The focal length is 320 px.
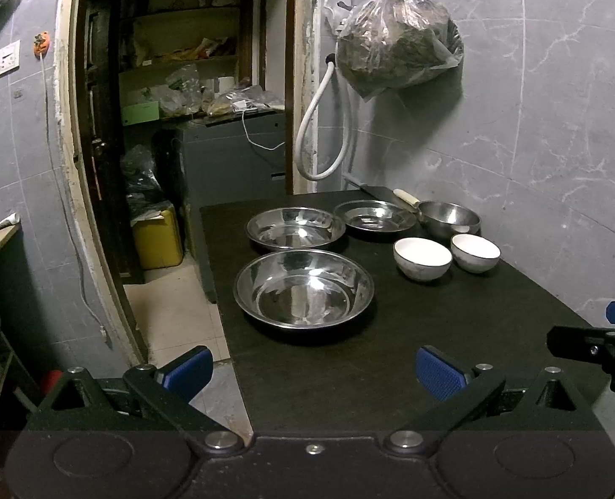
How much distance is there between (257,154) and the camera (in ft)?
4.404

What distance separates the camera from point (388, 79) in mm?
613

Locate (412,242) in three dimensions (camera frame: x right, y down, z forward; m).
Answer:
(0.168, -0.012, 0.492)

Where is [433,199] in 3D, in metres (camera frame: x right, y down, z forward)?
(0.303, -0.125, 0.720)

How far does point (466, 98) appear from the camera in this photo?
1.833 ft

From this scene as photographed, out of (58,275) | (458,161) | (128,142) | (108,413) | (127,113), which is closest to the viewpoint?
(108,413)

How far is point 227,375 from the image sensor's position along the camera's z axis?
117.3 centimetres

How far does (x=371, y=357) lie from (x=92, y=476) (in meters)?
0.293

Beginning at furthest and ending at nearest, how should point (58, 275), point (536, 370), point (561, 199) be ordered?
point (58, 275) > point (561, 199) > point (536, 370)

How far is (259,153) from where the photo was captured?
134.5cm

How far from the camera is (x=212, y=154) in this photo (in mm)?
1255

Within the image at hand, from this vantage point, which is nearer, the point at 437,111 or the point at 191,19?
the point at 437,111

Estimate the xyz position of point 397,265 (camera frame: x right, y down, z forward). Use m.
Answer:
(0.129, 0.022, 0.443)

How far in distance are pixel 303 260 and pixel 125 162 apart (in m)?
1.568

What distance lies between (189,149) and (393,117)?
2.725 ft

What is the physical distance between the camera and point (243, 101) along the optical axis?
1340 mm

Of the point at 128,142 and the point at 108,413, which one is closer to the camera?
the point at 108,413

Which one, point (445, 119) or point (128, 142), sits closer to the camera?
point (445, 119)

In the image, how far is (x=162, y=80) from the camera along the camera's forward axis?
5.201 feet

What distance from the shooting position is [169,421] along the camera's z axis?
62mm

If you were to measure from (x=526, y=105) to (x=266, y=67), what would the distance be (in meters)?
1.409

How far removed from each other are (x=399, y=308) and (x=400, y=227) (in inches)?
10.62

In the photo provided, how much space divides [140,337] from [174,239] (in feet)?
2.547
